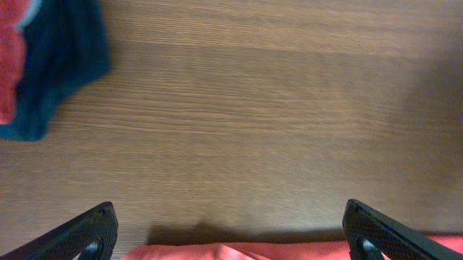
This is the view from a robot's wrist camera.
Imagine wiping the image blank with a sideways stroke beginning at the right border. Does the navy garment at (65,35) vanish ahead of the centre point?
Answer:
no
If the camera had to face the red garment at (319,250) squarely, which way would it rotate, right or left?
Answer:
right
